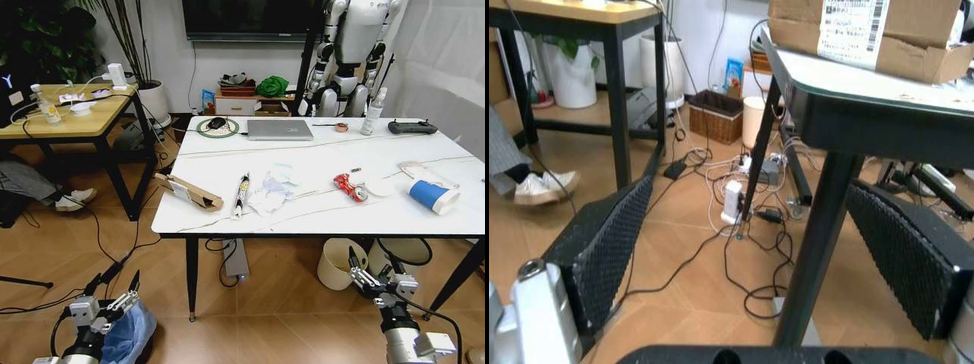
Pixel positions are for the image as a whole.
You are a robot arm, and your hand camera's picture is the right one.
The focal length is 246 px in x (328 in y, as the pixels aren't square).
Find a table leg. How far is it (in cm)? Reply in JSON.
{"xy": [815, 236], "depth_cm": 35.1}
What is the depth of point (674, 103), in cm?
227.8
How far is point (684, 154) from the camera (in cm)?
179.4
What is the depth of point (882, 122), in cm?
22.7
